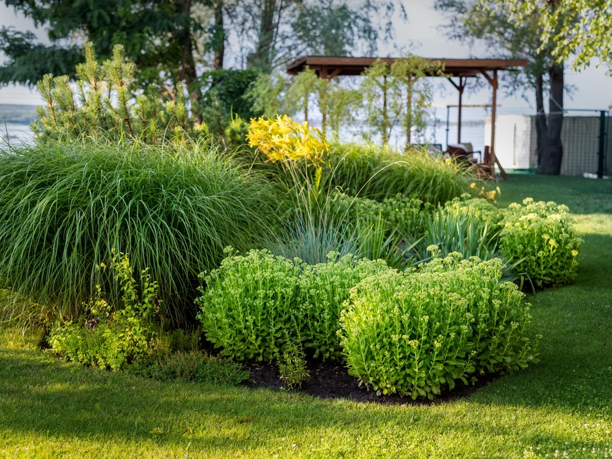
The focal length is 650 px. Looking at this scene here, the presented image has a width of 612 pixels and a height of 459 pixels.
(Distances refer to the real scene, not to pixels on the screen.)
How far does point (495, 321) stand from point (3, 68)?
16280 millimetres

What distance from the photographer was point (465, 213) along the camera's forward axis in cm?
546

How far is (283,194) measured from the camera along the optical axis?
5476 millimetres

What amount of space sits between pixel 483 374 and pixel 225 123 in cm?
435

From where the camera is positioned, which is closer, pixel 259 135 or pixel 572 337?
pixel 572 337

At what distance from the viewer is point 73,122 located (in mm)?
5479

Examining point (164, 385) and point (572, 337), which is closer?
point (164, 385)

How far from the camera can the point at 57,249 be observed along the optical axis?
12.6ft

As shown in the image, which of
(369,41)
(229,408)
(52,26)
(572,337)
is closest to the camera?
(229,408)

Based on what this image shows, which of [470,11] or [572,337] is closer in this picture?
[572,337]

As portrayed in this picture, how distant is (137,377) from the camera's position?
3367mm

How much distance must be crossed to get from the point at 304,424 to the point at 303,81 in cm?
877

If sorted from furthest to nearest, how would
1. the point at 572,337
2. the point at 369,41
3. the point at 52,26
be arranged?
the point at 369,41 > the point at 52,26 > the point at 572,337

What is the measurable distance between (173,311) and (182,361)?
2.16ft

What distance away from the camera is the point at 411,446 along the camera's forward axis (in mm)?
2565

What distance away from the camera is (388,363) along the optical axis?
3.03m

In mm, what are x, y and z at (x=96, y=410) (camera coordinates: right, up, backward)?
(-933, -808, -2895)

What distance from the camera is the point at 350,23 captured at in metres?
19.4

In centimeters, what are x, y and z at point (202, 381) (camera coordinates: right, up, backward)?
(-53, -78, -333)

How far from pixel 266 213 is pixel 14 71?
13.9 meters

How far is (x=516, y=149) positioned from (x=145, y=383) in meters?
19.4

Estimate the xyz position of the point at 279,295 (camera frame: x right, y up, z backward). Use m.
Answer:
(-0.14, -0.35, -3.46)

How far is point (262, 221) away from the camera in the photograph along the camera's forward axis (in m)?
4.51
